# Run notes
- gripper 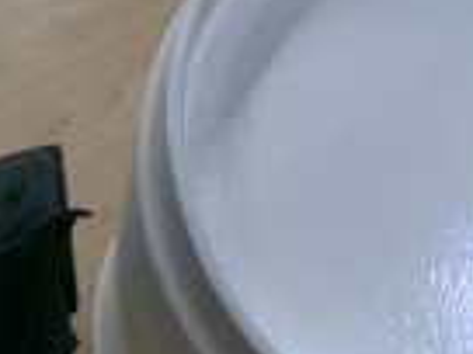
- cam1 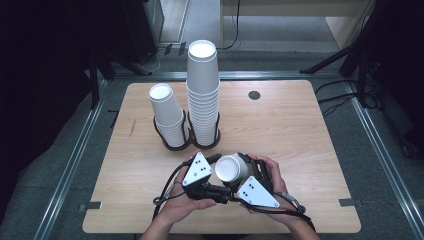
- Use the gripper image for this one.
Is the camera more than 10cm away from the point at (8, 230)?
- no
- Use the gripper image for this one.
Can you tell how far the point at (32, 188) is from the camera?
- 9.2cm
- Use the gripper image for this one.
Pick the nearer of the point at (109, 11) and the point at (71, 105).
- the point at (71, 105)
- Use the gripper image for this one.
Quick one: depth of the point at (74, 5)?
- 46.5cm
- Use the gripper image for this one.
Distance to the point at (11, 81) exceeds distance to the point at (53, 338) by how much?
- 30.2cm
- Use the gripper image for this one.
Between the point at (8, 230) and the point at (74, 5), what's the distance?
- 40.0cm
